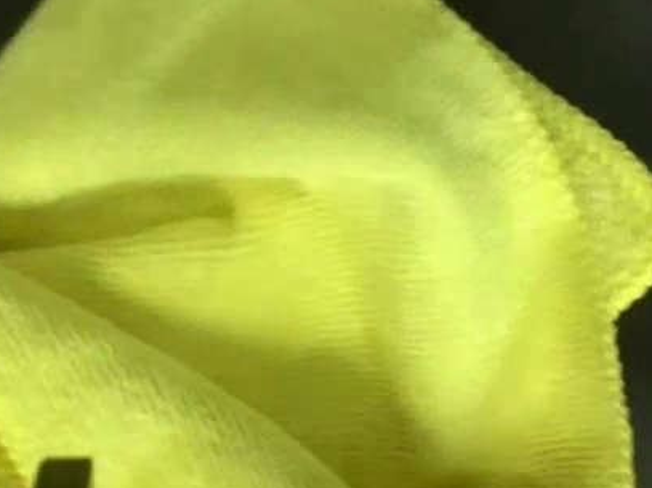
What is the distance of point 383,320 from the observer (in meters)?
0.227

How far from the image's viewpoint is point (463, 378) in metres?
0.225

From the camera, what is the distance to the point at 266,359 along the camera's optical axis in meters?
0.226

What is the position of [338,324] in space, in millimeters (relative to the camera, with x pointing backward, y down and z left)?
(-227, 16, -2)

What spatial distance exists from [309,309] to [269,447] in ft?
0.103

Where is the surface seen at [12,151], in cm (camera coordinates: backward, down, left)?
(-21.9, -1.8, 5.9)

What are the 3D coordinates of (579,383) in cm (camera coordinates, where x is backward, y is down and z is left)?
(-21.5, 2.5, -4.5)

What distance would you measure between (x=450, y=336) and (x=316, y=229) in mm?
32

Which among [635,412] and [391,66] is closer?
[391,66]

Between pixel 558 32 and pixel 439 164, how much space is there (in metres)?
0.038

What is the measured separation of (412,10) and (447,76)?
0.014 metres

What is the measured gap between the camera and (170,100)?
0.220 meters

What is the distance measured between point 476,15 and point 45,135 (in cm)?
8.5

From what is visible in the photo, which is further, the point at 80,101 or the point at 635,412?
the point at 635,412

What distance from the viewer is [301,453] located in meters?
0.211

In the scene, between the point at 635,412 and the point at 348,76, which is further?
the point at 635,412

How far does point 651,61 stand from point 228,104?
8.1 centimetres

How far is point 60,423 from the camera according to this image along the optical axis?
0.198m

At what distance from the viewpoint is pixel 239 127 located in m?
0.220

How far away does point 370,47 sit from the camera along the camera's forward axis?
0.223 m

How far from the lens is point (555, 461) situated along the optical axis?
0.705 feet
